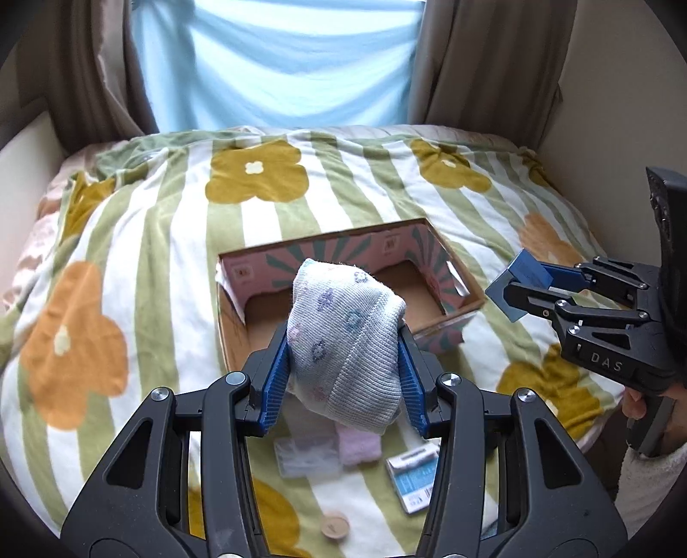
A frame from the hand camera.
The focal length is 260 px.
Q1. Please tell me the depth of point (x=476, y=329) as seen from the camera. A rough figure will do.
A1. approximately 41 centimetres

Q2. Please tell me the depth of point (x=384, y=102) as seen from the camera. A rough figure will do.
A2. approximately 94 centimetres

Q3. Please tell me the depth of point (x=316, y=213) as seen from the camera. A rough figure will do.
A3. approximately 51 centimetres

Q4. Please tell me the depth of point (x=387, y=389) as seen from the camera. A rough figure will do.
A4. approximately 10 centimetres

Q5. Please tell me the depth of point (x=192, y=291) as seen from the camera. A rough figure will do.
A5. approximately 37 centimetres

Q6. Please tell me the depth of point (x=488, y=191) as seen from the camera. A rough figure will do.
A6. approximately 70 centimetres

